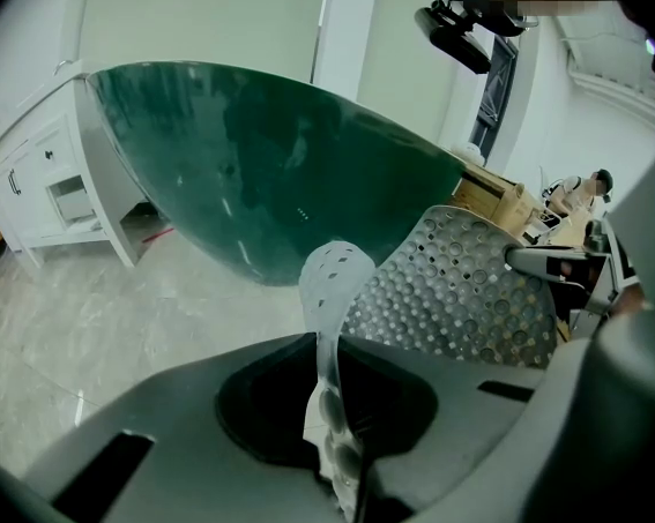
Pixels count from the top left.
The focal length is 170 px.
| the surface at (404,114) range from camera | 91.0 cm |
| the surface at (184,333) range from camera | 31.9 cm |
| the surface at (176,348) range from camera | 29.3 cm |
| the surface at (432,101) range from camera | 84.7 cm |
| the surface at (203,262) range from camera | 45.7 cm |
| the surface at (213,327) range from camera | 34.8 cm |
